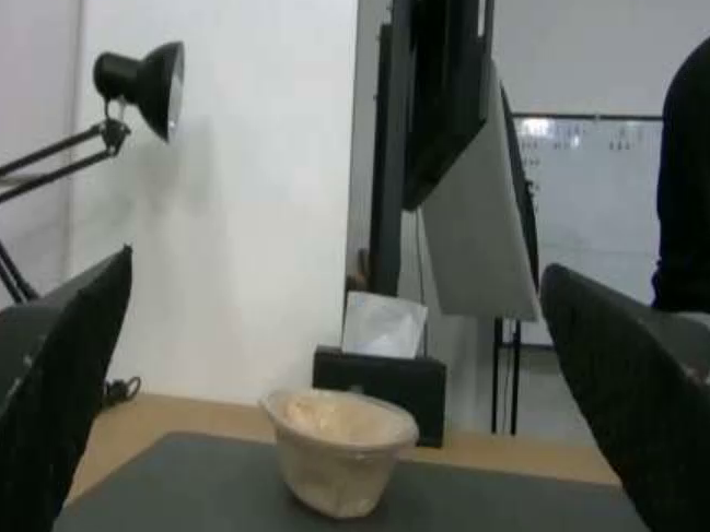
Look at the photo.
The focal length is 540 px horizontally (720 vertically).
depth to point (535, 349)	288.9 centimeters
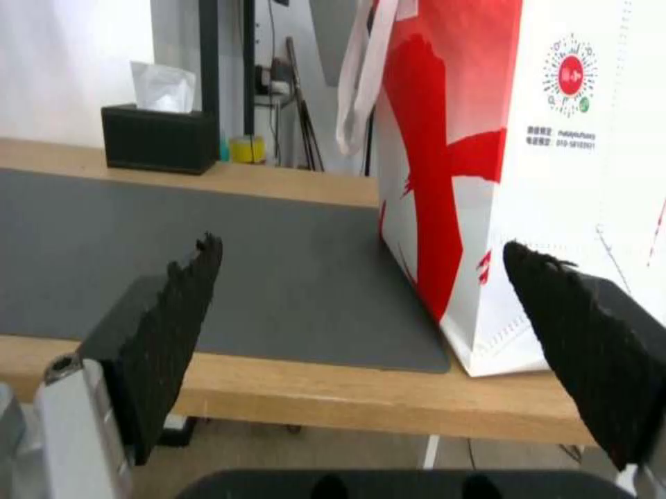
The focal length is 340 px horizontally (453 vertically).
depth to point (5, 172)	61.5 centimeters
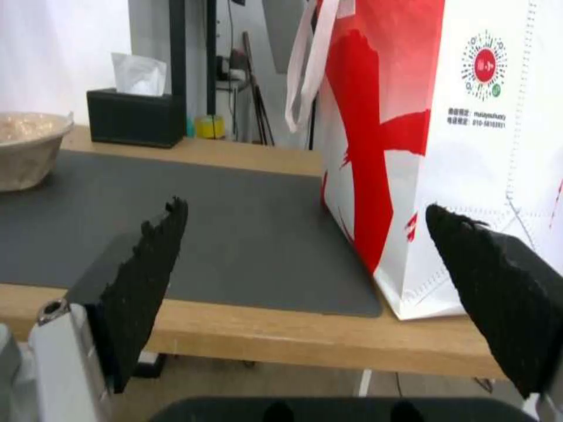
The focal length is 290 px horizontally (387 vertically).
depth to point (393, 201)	28.3 centimeters
